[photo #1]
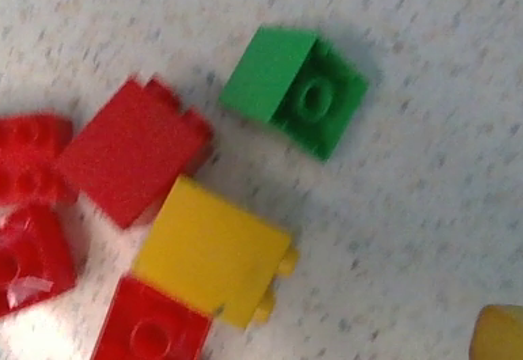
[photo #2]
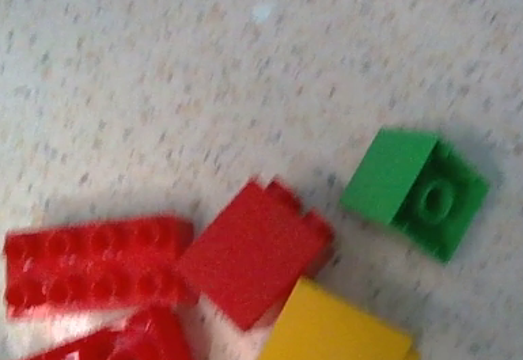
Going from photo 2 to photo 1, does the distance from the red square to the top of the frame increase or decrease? decrease
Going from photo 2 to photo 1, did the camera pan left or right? right
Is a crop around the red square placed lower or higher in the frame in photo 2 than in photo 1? lower
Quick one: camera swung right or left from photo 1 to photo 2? left
